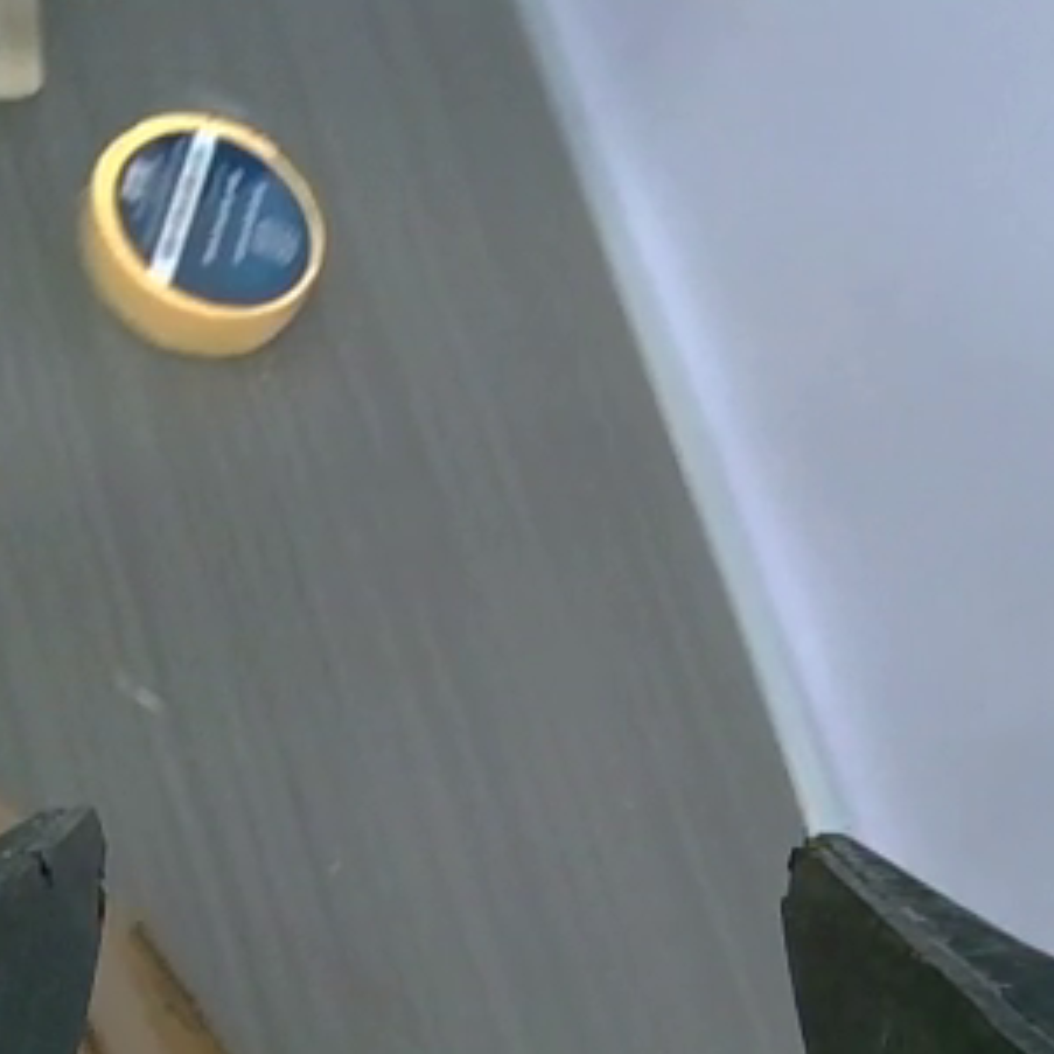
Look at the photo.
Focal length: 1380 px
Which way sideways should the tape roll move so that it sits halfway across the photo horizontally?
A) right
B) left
A
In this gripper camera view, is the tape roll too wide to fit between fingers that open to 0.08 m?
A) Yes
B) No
A
